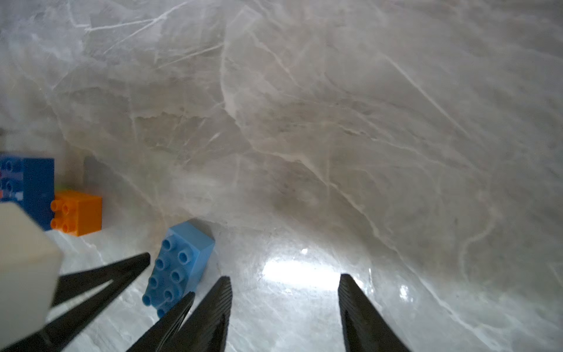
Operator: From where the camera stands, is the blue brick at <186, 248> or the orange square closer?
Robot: blue brick
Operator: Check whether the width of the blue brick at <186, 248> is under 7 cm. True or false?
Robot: true
